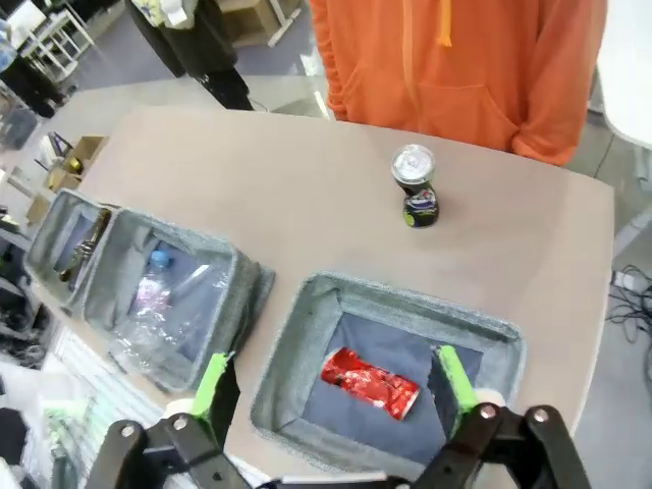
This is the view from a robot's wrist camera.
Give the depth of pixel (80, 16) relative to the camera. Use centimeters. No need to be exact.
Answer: 345 centimeters.
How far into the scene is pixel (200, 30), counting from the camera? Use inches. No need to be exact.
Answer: 46 inches.
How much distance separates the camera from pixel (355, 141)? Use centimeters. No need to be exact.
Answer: 63 centimeters.
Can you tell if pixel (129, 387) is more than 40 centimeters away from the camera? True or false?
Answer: True.
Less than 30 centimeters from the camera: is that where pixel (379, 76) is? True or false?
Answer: False.
